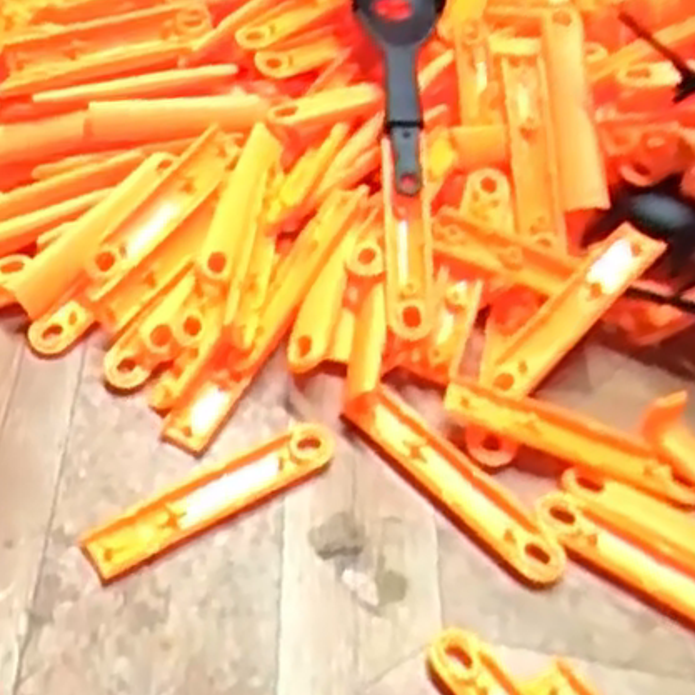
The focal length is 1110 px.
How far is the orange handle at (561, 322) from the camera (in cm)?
34.3
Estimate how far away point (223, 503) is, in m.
0.31
